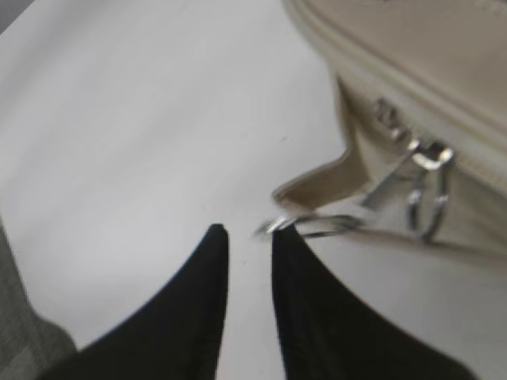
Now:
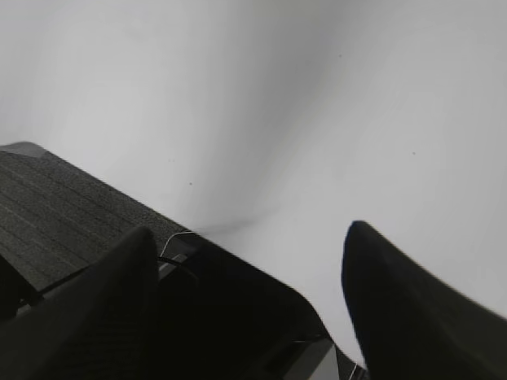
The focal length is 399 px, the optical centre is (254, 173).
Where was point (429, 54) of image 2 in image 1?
out of view
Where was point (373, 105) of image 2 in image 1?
out of view
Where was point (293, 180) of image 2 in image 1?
out of view
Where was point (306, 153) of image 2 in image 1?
out of view
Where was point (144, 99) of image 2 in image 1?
out of view
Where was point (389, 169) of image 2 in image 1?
out of view
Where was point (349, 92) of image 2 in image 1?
out of view
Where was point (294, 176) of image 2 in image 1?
out of view
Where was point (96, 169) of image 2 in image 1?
out of view
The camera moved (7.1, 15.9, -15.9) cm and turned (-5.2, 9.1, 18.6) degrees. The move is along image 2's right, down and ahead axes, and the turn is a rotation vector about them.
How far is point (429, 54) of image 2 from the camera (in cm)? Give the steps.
Match in image 1: out of view, so can't triangulate
Depth ≈ 25.4 cm
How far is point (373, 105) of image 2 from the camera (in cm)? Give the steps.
Match in image 1: out of view, so can't triangulate
Depth ≈ 26.3 cm
